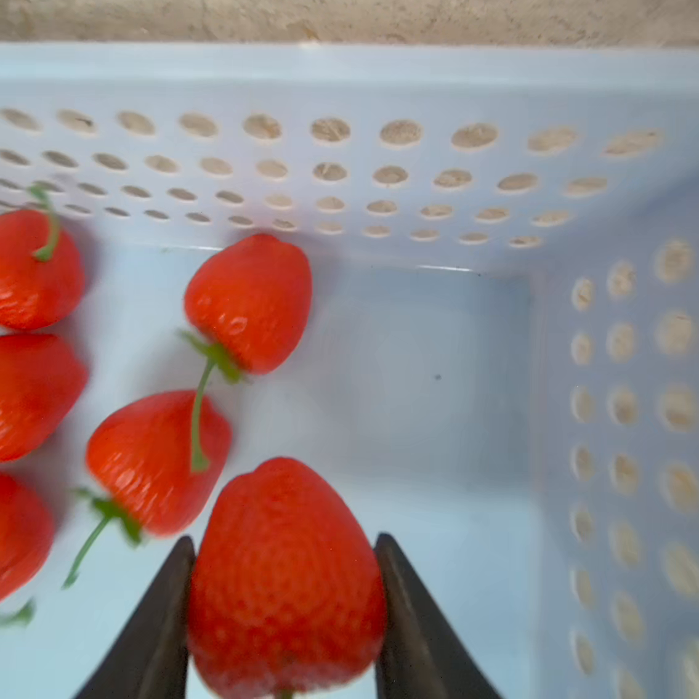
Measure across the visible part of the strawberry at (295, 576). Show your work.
Physical span ≈ 3.6 cm
Opposite edges: (190, 582), (379, 572)
Span in the image = sqrt((379 - 190)^2 + (582 - 572)^2) = 189 px
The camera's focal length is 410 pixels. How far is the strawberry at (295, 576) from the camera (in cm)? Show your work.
Distance from the camera = focal length * physical span / span in the image = 410 * 3.6 / 189 = 7.8 cm
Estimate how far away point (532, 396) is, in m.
0.139
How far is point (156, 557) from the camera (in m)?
0.147
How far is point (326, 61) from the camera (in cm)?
8.0
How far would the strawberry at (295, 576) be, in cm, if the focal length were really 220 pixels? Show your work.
Distance from the camera = focal length * physical span / span in the image = 220 * 3.6 / 189 = 4.2 cm
